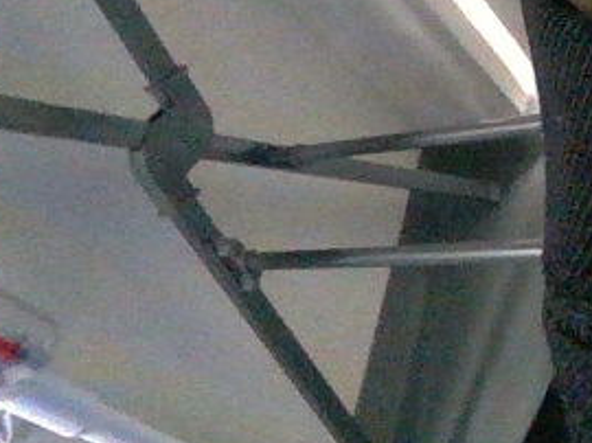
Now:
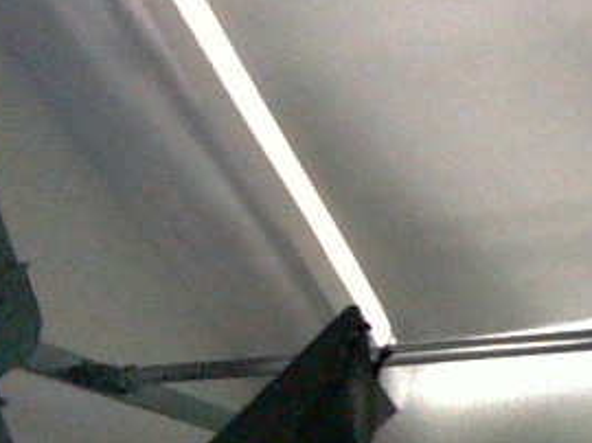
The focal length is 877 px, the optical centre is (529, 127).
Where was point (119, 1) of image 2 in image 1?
out of view
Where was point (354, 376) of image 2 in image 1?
on the gripper
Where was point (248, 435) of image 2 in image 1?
on the gripper
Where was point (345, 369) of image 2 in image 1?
on the gripper
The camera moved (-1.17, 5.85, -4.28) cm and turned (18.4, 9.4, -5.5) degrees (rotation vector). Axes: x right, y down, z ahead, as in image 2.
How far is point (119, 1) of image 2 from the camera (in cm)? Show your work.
Match in image 1: out of view, so can't triangulate
Depth by eye ≈ 126.6 cm
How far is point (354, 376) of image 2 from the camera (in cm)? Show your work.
Match in image 1: it moves with the camera, so can't triangulate
Depth by eye ≈ 9.0 cm
